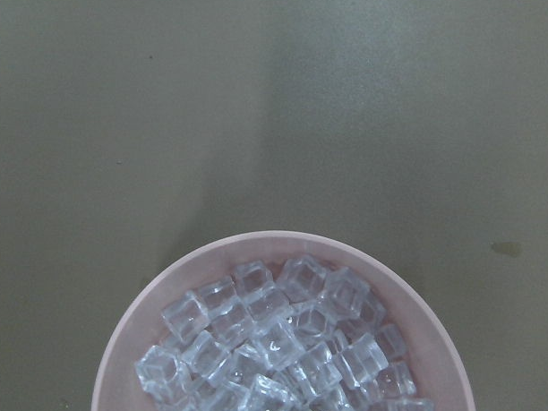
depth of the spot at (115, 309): 33.3 centimetres.
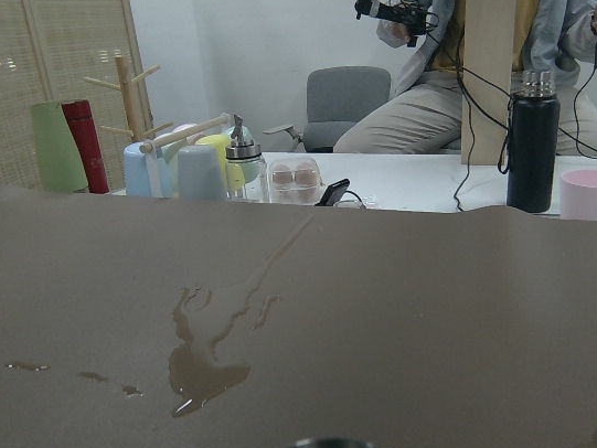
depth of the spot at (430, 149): 145.5 centimetres.
